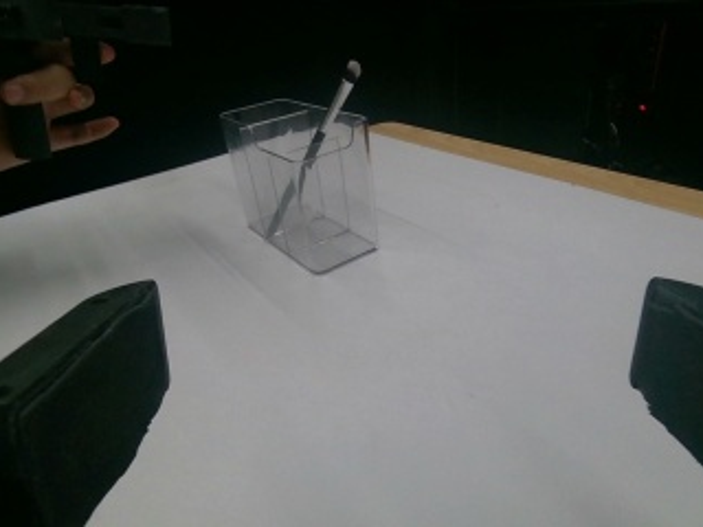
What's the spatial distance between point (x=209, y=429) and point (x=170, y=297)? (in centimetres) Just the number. 14.0
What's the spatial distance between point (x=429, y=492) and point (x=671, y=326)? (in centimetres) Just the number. 14.8
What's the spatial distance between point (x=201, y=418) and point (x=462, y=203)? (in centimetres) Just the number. 28.9
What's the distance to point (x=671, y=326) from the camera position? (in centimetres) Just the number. 7.4
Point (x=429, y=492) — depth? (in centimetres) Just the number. 19.4
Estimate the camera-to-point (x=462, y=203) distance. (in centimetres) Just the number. 42.9
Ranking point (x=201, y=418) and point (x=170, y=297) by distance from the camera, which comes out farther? point (x=170, y=297)
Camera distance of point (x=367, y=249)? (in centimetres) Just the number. 36.7
